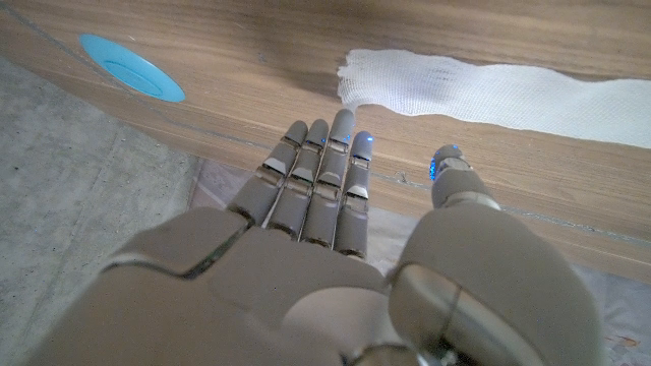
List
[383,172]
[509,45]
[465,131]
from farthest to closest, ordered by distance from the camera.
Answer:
[383,172] → [465,131] → [509,45]

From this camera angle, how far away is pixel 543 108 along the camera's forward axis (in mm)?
139

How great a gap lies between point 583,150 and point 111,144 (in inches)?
31.45

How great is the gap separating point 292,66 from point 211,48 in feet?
0.23

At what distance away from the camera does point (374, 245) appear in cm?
57.9

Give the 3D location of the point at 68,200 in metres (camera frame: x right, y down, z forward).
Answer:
(-0.558, 0.020, 0.483)

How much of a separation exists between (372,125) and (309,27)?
0.10 meters

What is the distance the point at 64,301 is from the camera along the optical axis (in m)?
0.52

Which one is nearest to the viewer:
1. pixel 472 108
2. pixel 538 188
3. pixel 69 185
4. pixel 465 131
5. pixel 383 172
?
pixel 472 108

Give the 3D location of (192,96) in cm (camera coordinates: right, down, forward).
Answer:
(-16.9, -10.8, 27.9)

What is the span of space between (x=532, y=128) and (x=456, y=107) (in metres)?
0.05

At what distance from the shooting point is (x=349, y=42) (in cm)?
13.8

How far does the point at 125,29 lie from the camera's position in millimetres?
194

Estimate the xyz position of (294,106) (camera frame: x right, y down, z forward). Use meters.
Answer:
(-0.035, -0.079, 0.229)

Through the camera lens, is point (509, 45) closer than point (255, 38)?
Yes

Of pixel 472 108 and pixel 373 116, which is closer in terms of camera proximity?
pixel 472 108

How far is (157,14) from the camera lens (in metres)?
0.17

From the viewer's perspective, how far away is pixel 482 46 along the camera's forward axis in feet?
0.38

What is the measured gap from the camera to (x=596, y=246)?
14.38 inches

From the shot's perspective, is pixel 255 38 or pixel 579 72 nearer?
pixel 579 72

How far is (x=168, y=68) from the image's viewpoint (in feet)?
0.77

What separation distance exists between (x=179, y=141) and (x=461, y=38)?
62.3 cm
